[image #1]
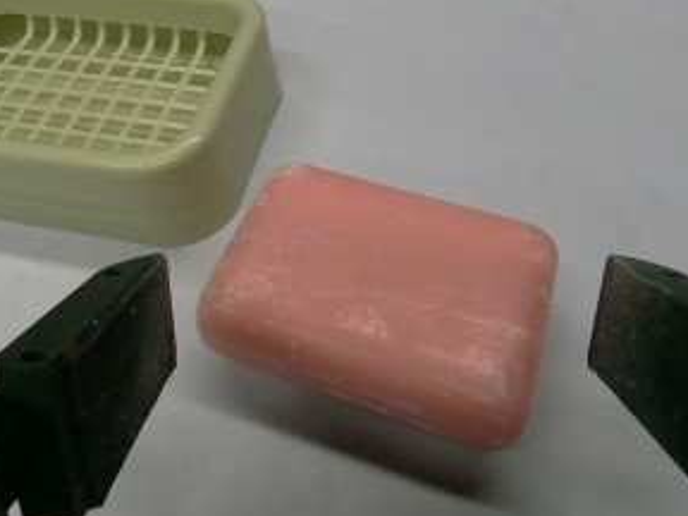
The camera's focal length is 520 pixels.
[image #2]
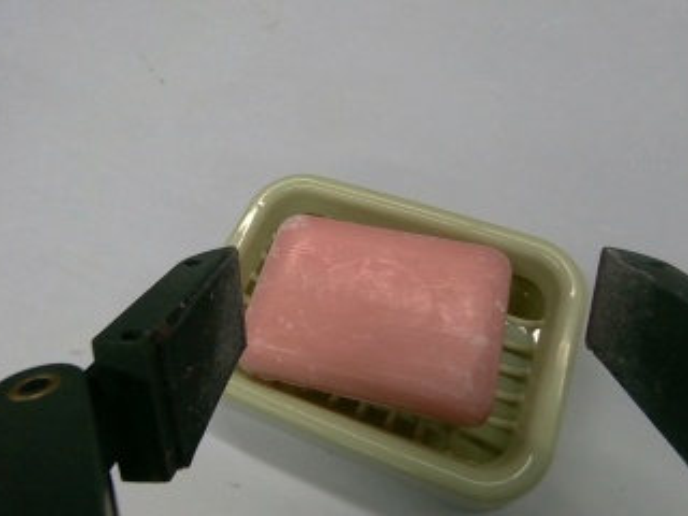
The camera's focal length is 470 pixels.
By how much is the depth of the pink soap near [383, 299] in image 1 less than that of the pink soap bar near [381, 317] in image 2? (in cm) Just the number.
2.0
